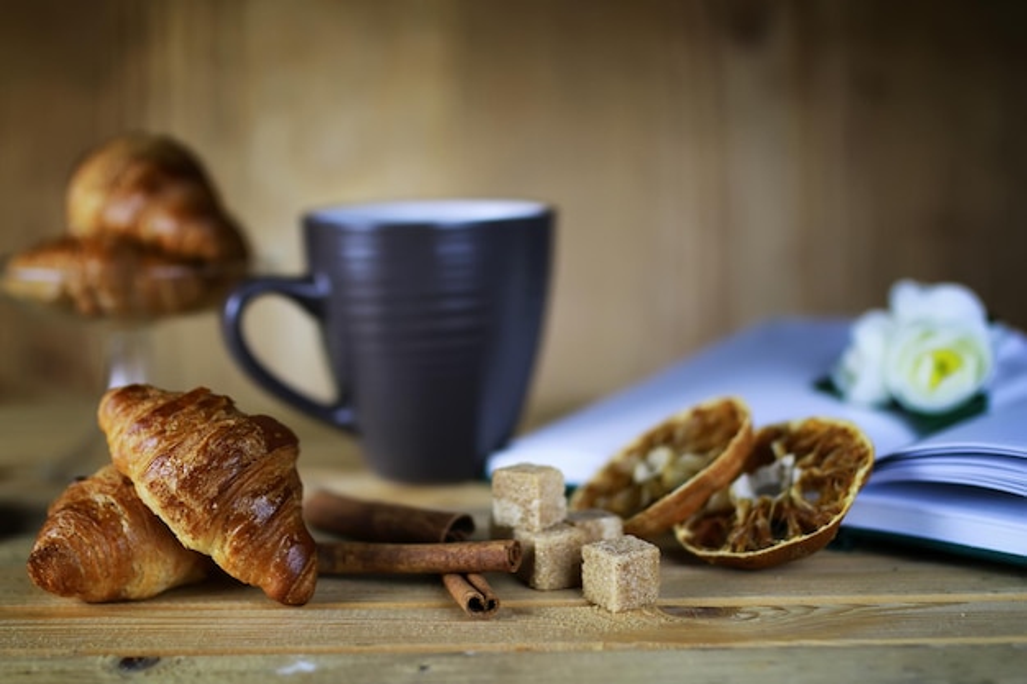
Looking at the white book page located at (702, 378) and the point at (881, 130), the one further back is the point at (881, 130).
The gray ceramic mug and the croissant located at (217, 483) differ in depth, and the closer of them is the croissant.
The depth of the cinnamon stick located at (419, 558) is 0.525m.
The z-distance from the camera to the dried orange slice located at (783, 496) is 0.543m.
